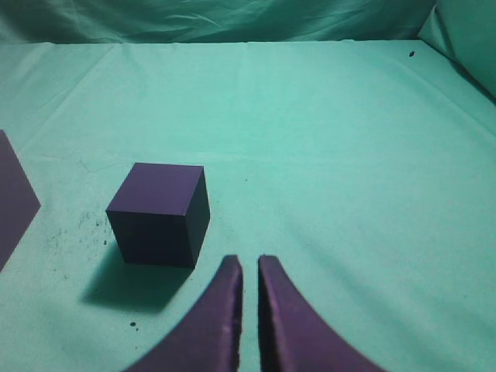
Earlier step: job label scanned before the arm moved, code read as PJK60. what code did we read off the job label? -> The job label code was PJK60.
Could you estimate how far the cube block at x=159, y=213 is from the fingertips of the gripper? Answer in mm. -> 140 millimetres
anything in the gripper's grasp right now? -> No, the gripper isn't holding or touching anything.
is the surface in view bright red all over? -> No, it's green.
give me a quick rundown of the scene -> A dark purple block sits on a green surface, left of centre, with part of another dark purple object cut off at the left edge. Two dark gripper fingers reach in from the bottom. The surface has a few small dark specks and the rest of it is mostly clear.
